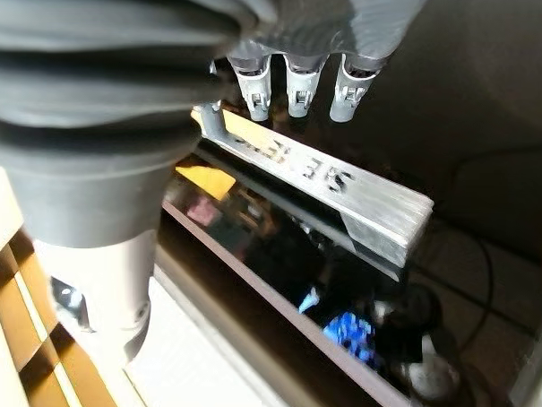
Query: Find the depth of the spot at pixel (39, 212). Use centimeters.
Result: Close to 6.3 cm.
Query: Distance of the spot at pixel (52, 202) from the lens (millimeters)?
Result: 61 mm from the camera.
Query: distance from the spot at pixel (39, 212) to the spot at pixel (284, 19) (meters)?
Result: approx 0.074 m
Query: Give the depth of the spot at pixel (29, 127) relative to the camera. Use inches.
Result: About 1.9 in from the camera.
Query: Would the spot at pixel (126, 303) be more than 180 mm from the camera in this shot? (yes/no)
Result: no
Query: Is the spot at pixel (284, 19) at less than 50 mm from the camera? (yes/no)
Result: no
